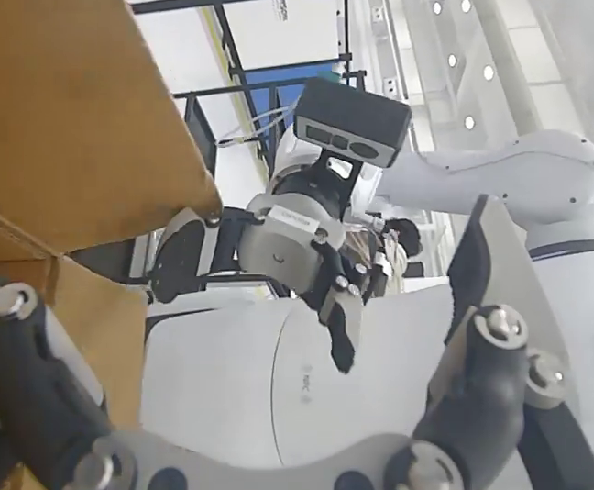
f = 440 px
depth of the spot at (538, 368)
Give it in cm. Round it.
The camera is 9 centimetres from the spot at (538, 368).

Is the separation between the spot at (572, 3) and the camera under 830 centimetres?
yes

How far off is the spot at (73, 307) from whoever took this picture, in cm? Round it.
Estimated at 29 centimetres.

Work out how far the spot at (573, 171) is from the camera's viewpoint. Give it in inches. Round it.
The camera is 18 inches from the spot at (573, 171).

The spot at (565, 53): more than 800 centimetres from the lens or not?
no

